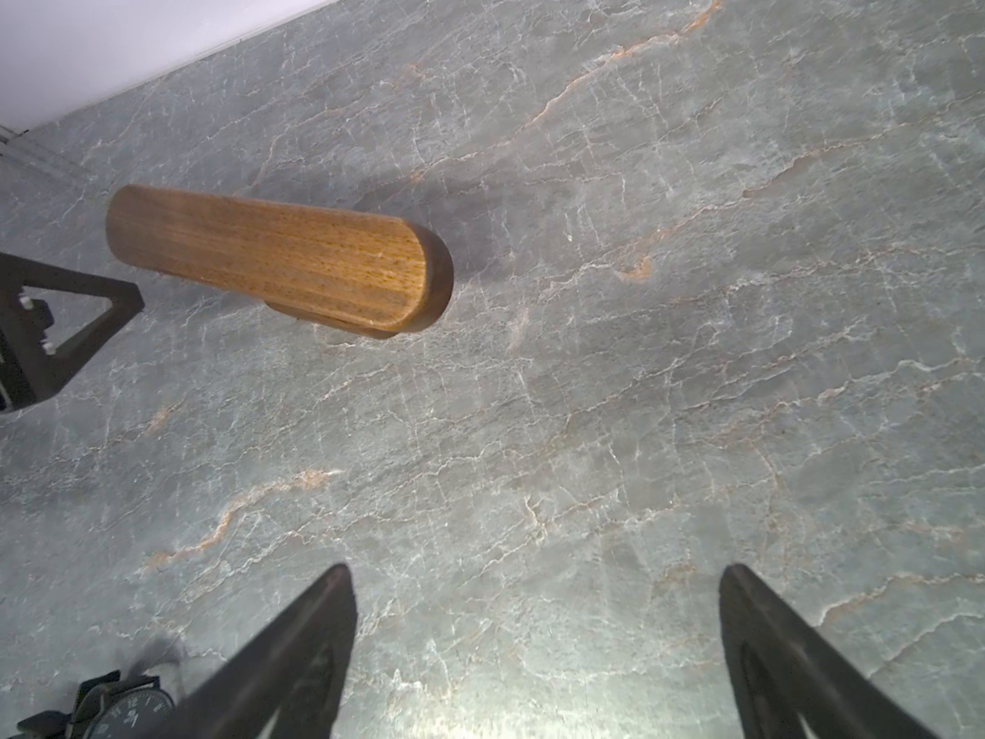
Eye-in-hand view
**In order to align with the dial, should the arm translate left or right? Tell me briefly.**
Left for the dial.

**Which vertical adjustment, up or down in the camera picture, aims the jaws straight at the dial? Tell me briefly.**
Shift down, then it points at the dial.

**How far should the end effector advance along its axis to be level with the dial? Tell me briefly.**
The dial is 0.07 meters ahead.

